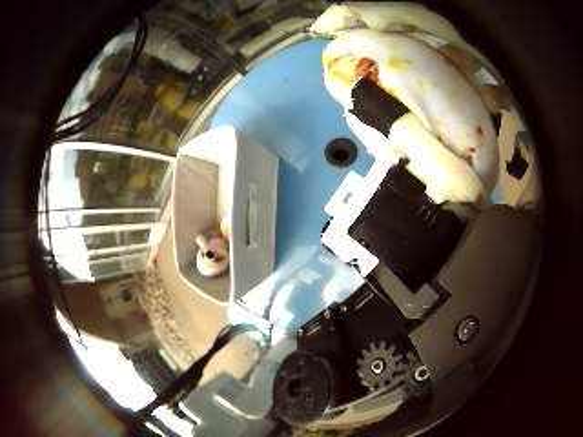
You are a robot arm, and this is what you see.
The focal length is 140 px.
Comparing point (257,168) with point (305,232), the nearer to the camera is point (257,168).
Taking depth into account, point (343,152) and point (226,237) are 15 in apart.
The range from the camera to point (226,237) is 15 in.
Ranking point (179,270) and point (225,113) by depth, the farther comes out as point (225,113).
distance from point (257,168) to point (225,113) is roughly 15 in
